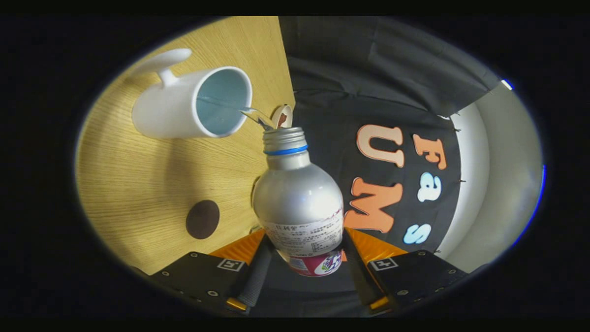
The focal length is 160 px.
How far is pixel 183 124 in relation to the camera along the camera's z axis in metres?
0.084

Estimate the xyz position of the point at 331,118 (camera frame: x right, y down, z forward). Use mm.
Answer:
(191, -290, 802)

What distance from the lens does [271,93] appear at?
41.9 centimetres

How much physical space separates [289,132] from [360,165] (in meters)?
0.749

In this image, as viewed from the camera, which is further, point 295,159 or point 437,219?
point 437,219

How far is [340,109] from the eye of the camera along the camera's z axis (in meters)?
0.783

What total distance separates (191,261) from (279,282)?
0.997 meters

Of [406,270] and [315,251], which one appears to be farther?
[315,251]

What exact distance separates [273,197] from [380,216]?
0.833 meters

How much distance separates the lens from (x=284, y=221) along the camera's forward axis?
91 millimetres

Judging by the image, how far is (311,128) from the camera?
32.19 inches

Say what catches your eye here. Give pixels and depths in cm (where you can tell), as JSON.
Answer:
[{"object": "wooden table", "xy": [141, 186]}, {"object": "white cup", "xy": [181, 110], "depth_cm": 7.6}, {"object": "dark round coaster", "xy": [201, 218], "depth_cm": 24.6}, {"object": "pale wall", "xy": [496, 177]}, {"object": "silver aluminium bottle", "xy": [299, 201], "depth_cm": 9.0}, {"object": "thin clear stream", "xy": [252, 115]}]

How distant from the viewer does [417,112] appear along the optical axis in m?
0.697

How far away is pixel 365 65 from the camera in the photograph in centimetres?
57.0

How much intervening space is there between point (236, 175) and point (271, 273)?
79.4cm

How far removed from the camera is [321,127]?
0.808m

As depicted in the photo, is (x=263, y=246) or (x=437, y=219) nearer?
(x=263, y=246)

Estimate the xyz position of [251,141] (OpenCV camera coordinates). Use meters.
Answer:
(-0.109, -0.071, 0.385)
